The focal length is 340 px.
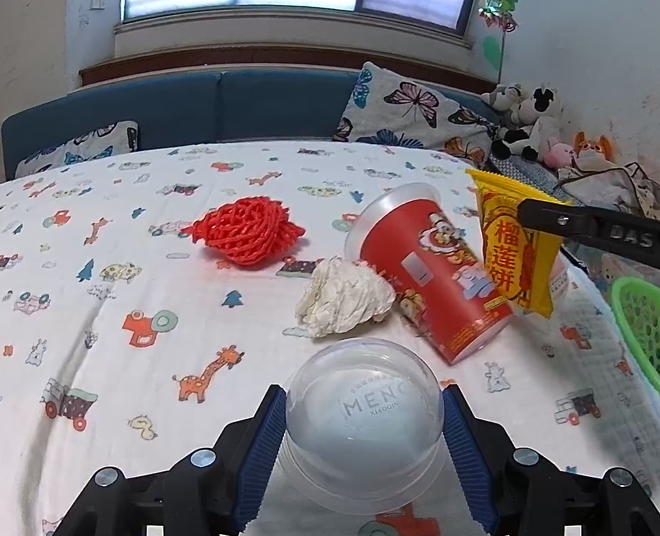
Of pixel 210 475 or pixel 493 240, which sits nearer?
pixel 210 475

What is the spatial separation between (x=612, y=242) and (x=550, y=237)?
2.98 inches

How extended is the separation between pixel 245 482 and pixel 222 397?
0.13m

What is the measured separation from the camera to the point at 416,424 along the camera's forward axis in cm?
9.5

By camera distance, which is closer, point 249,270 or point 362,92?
point 249,270

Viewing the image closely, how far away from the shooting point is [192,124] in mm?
1119

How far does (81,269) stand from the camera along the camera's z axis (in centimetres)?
27.1

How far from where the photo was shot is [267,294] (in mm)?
265

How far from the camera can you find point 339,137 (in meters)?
1.18

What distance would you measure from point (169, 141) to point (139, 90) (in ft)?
0.82

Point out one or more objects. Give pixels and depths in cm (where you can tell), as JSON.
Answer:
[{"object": "cartoon-print sheet", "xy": [83, 317], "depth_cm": 22.6}, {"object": "red foam net", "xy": [248, 230]}, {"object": "clear plastic dome lid", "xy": [362, 428]}, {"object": "red paper cup", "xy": [430, 283], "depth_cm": 21.2}, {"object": "crumpled white tissue", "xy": [343, 297], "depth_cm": 21.2}]

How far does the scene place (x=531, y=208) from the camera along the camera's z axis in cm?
17.9

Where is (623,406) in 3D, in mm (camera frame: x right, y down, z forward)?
(253, 113, 197)

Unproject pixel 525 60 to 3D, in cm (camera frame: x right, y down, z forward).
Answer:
(89.0, -103.5, 123.2)

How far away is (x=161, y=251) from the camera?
0.971 ft

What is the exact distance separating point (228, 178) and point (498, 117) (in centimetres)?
131.9

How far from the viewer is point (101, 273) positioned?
0.27 m

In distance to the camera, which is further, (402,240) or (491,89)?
(491,89)
